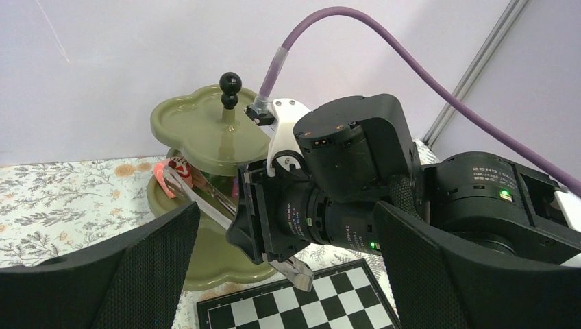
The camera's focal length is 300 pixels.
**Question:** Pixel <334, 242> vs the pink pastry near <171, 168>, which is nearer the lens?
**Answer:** pixel <334, 242>

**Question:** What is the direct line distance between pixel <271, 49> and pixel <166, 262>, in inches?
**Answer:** 22.2

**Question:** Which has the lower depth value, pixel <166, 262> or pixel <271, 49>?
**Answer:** pixel <166, 262>

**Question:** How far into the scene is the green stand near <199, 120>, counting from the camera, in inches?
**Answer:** 16.6

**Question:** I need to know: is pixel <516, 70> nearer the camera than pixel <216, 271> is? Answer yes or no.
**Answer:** no

